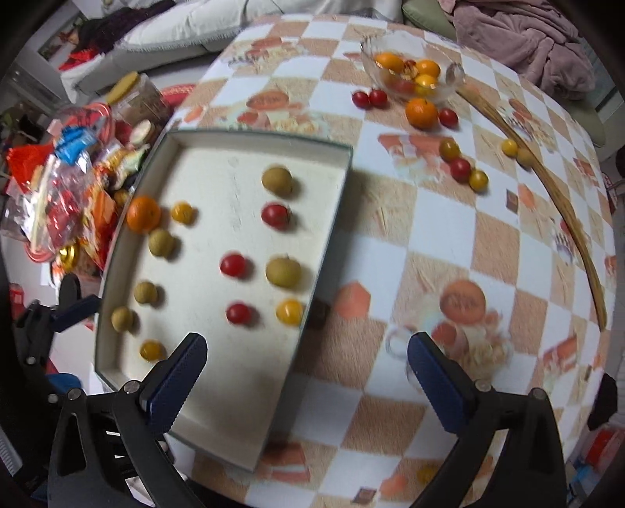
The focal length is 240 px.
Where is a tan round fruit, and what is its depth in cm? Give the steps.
Pixel: (283, 272)
Opposite edges: (265, 272), (300, 272)
Span in pixels = 300 - 265 = 35 px
True span ≈ 2.6 cm
Depth = focal length · true span / span in pixels = 240 · 2.6 / 35 = 17.8 cm
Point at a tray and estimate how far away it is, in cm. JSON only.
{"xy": [213, 170], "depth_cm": 22.3}
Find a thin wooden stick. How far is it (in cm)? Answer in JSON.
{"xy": [467, 94], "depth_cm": 20.3}
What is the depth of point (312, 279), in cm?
19.5
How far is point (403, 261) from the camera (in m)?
0.192
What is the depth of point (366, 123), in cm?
21.5
